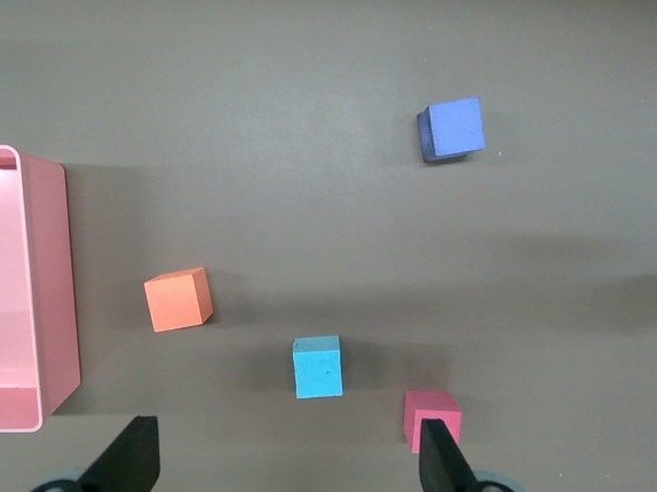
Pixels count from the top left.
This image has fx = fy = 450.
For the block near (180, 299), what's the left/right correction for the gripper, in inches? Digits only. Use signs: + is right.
-6.2

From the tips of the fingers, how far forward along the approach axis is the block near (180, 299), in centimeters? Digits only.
36.4

